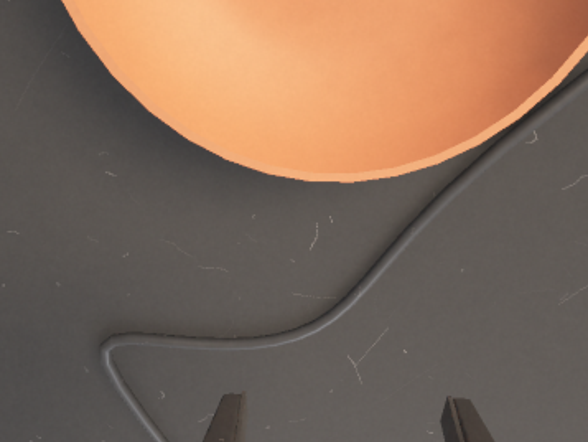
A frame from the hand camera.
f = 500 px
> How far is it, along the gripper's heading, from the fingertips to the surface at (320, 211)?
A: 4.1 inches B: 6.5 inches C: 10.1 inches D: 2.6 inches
A
